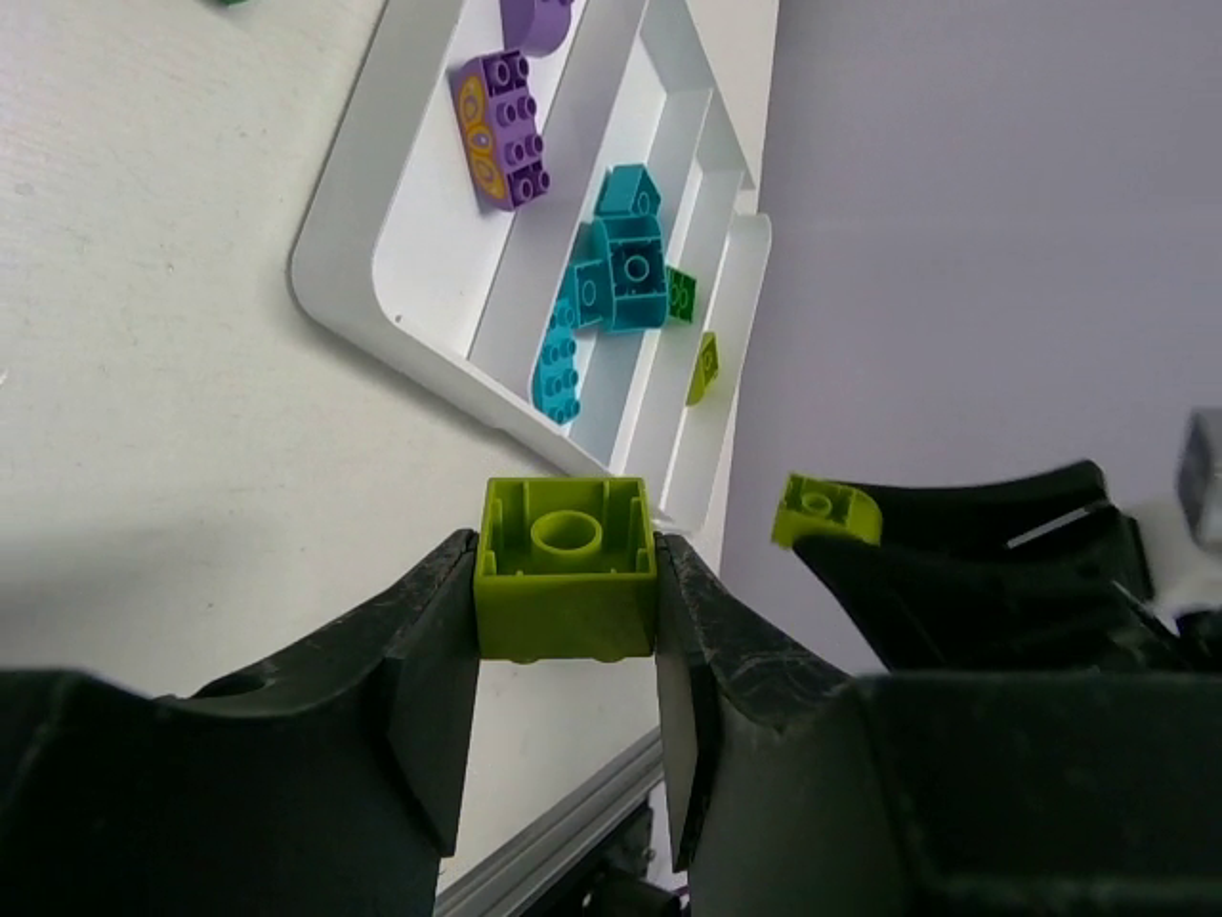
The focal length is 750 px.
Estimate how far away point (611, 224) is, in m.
0.408
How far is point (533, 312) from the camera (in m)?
0.342
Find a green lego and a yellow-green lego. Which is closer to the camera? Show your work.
Green lego: pixel (566, 568), depth ~ 14.1 cm
Yellow-green lego: pixel (707, 371), depth ~ 55.9 cm
Comparison: 14.1 < 55.9
Closer to the camera: green lego
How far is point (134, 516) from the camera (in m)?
0.228
